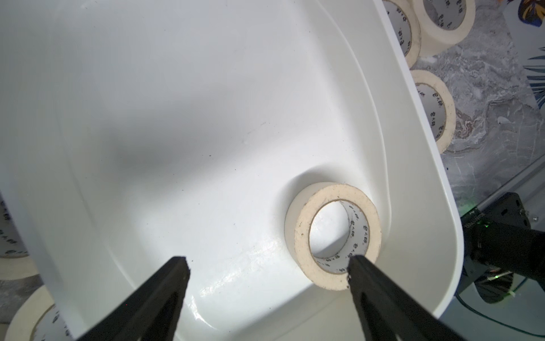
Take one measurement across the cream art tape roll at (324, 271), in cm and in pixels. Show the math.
True size ≈ 11.1 cm
Opposite edges: (298, 265), (367, 196)
Size in the image = √((367 - 298)² + (265 - 196)²) = 98 px
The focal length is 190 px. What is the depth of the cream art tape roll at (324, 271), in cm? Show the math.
Distance from the camera = focal length · true size / size in the image = 190 · 11.1 / 98 = 21.5 cm
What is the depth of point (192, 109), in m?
0.227
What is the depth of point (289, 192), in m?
0.246
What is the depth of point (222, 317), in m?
0.223
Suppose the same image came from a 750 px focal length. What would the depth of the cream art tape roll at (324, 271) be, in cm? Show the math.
Distance from the camera = focal length · true size / size in the image = 750 · 11.1 / 98 = 84.9 cm
